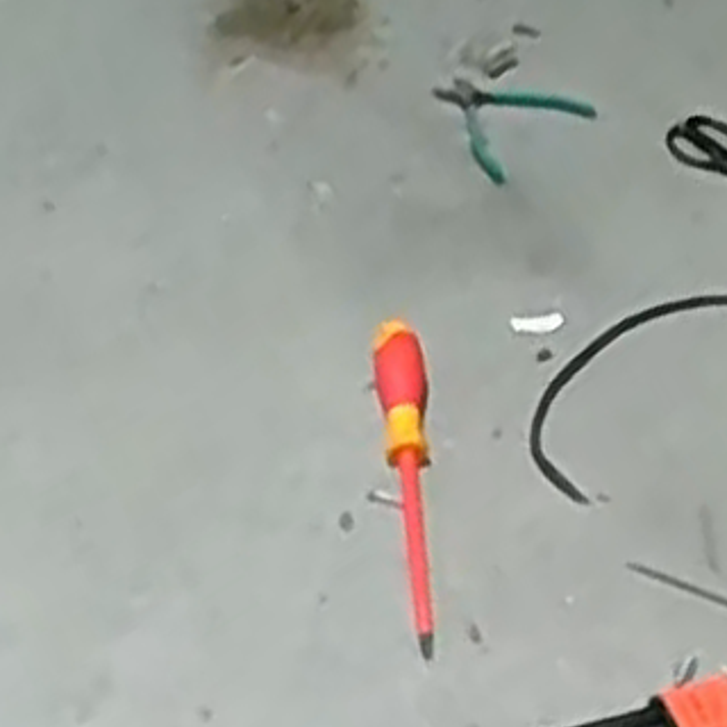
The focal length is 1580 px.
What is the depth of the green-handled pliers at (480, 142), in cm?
126.9
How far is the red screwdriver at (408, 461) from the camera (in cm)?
101.5
